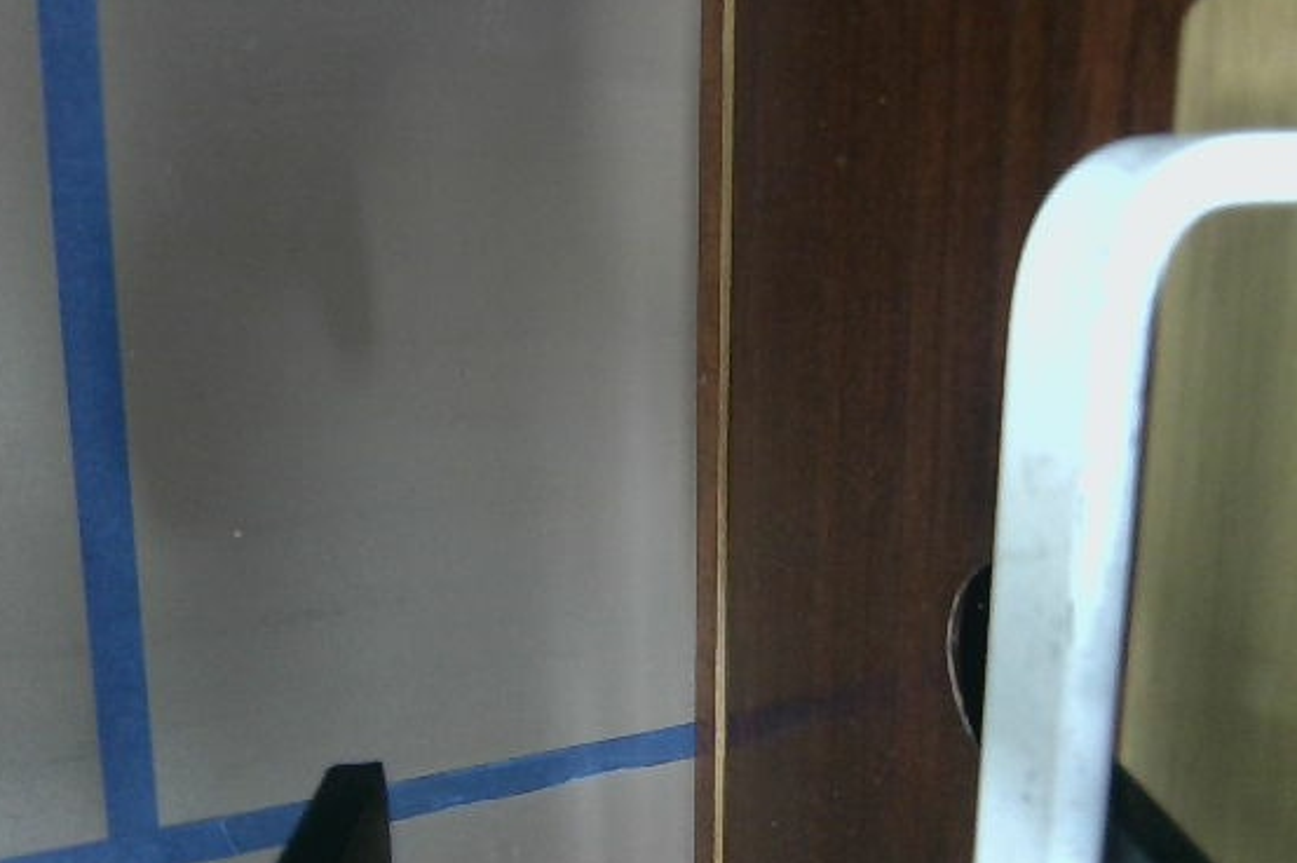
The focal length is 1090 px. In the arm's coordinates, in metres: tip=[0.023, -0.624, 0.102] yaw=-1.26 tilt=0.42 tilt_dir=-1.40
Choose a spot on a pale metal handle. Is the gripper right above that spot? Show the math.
Pale metal handle: at (1108, 228)
Spot straight below the gripper: (499, 567)
Offset right in the picture ≈ 0.018 m
Offset up in the picture ≈ 0.081 m
Picture right, in the arm's axes = (cos(yaw), sin(yaw)) = (cos(-1.26), sin(-1.26)) = (0.306, -0.952)
Picture up, in the arm's axes = (-sin(yaw), cos(yaw)) = (0.952, 0.306)
Move = offset right * picture right + offset up * picture up = 0.018 * (0.306, -0.952) + 0.081 * (0.952, 0.306) = (0.083, 0.008) m
Target = tip + move = (0.023, -0.624) + (0.083, 0.008) = (0.106, -0.616) m
Distance to move = sqrt(0.083^2 + 0.008^2) = 0.083 m
Lined up (within 0.02 m)? 0.083 >= 0.02, so no
